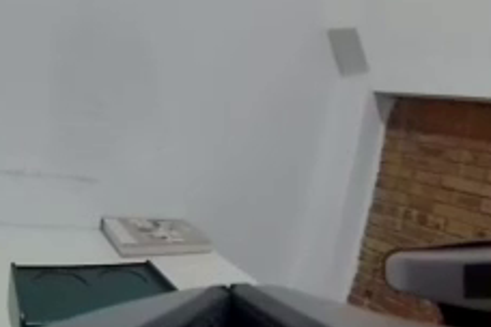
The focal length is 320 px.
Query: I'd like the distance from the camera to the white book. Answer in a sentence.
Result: Its depth is about 747 mm.
